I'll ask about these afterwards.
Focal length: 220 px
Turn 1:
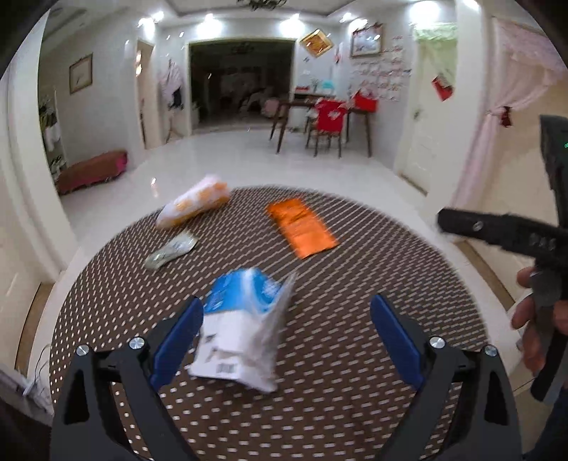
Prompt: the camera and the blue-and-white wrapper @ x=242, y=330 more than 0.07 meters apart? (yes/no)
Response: yes

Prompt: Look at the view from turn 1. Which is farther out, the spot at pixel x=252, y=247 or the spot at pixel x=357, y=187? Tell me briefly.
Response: Farther: the spot at pixel x=357, y=187

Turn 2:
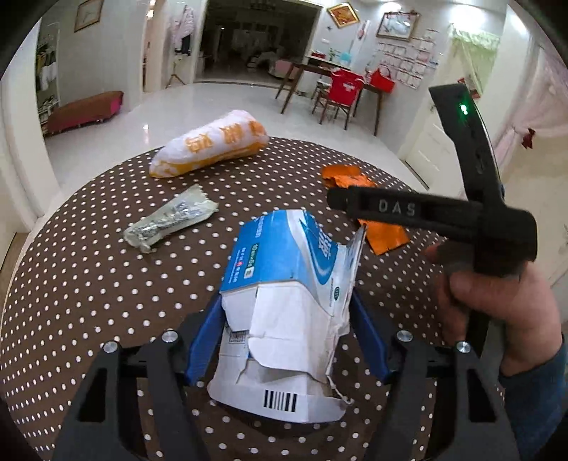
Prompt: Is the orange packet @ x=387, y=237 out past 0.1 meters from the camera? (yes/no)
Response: yes

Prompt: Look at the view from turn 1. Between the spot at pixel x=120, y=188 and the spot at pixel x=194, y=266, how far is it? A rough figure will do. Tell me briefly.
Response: Roughly 2.6 meters.

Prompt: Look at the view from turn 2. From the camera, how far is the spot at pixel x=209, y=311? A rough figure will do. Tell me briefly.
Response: That's 0.1 meters.

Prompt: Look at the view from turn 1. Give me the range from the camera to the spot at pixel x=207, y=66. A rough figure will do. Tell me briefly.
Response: It's roughly 3.7 meters from the lens.

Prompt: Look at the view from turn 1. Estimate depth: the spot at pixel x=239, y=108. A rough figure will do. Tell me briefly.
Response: Somewhere near 4.6 meters.

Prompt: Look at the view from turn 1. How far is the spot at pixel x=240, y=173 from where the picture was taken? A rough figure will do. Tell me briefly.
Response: 2.3 meters, roughly.

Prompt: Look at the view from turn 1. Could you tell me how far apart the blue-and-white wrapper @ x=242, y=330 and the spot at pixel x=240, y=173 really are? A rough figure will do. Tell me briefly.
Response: I get 2.3 meters.

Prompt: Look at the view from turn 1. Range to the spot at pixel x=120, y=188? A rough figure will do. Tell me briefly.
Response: I'd say 2.0 meters.

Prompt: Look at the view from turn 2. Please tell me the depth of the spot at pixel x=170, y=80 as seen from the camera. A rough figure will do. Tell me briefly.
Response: Roughly 2.9 meters from the viewpoint.

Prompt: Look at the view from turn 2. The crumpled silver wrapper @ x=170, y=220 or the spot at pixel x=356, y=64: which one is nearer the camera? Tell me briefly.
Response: Closer: the crumpled silver wrapper @ x=170, y=220

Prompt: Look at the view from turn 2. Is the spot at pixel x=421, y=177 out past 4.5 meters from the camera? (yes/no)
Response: no

